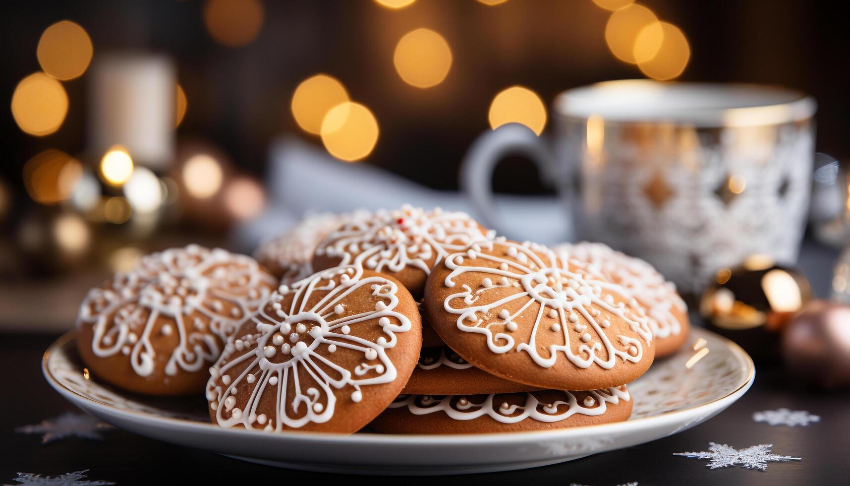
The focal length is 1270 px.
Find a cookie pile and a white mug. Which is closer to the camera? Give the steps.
Cookie pile: pixel (387, 330), depth ≈ 34.5 cm
White mug: pixel (667, 172), depth ≈ 52.3 cm
Comparison: 34.5 < 52.3
Closer: cookie pile
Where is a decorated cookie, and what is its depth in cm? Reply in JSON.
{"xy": [502, 411], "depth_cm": 35.2}
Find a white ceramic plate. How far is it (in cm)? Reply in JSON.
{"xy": [424, 456], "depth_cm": 32.1}
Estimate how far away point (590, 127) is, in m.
0.541
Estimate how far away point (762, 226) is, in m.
0.526
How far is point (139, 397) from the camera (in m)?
0.394
